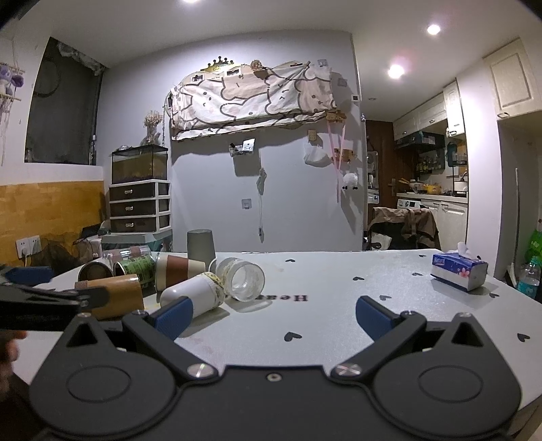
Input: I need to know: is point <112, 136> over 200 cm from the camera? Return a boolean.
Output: false
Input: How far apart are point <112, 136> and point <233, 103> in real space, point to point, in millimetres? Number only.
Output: 903
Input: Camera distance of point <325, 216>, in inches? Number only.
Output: 54.6
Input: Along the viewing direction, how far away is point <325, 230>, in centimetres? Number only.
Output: 139.8
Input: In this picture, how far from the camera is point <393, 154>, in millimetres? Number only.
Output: 3255
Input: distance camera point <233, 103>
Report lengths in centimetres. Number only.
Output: 127.8
